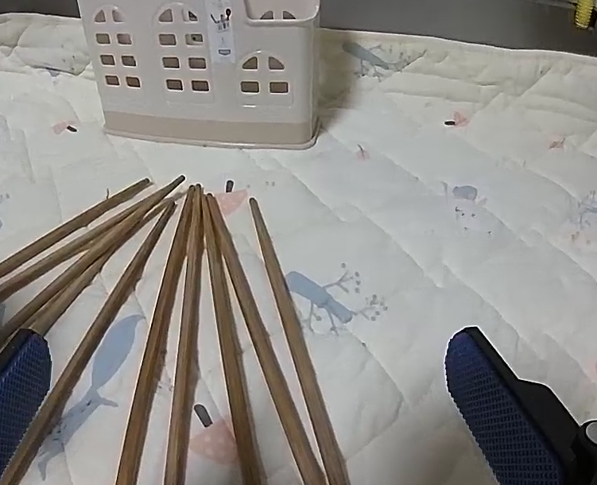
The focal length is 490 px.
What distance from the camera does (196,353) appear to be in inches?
9.53

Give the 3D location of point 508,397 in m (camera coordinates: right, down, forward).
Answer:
(0.041, 0.030, 0.086)

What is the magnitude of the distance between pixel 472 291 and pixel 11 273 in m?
0.29

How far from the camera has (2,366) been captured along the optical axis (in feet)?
0.28

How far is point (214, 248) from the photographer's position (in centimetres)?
29.3

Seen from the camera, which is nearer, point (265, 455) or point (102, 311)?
point (265, 455)

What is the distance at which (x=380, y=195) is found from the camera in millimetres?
342

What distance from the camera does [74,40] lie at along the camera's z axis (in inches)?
17.09

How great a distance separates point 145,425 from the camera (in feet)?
0.68

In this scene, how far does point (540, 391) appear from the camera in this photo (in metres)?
0.09

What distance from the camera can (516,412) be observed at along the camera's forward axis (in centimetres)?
8.2

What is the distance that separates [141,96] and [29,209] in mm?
132

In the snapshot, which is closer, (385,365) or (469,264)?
(385,365)

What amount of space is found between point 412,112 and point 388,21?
3.49 inches

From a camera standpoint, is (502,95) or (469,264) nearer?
(469,264)

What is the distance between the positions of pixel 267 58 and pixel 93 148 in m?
0.17

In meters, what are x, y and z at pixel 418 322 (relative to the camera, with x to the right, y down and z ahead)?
(0.065, 0.043, 0.256)

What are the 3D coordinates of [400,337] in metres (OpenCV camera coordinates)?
(0.053, 0.050, 0.249)

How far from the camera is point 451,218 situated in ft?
1.06

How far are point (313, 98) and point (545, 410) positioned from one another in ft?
1.09

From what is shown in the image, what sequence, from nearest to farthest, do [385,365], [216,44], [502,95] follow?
[385,365] < [216,44] < [502,95]

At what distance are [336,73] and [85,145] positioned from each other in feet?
0.79

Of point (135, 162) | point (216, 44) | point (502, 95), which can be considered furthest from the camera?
point (502, 95)
